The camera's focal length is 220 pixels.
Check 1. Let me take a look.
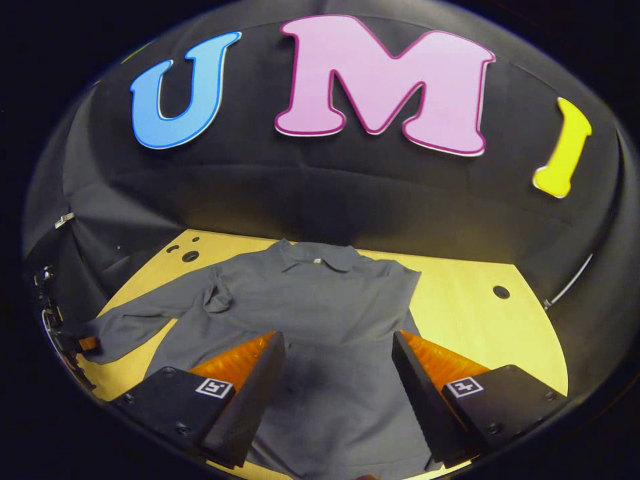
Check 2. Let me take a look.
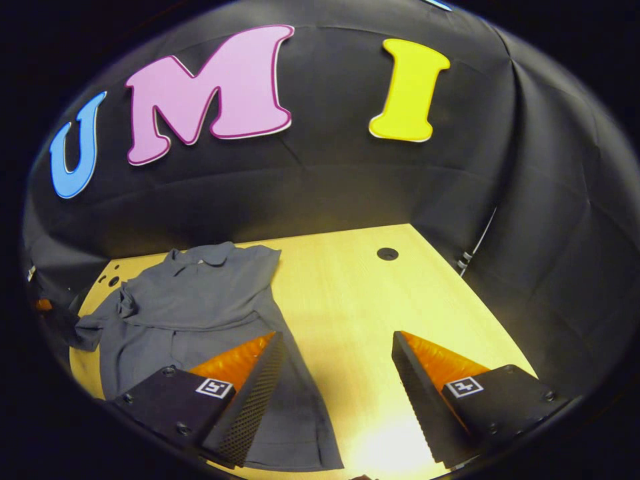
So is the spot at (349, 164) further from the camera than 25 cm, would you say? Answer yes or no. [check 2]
Yes
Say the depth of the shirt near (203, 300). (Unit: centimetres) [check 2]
38.1 cm
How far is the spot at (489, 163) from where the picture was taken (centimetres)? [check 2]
44.0 cm
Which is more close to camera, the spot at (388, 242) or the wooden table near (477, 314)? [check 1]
The wooden table near (477, 314)
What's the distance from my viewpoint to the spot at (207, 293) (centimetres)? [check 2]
40.2 cm
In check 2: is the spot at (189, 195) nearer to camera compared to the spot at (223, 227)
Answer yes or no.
Yes
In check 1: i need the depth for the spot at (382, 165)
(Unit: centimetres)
33.9 cm
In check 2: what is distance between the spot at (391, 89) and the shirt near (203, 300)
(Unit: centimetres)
61.2 cm
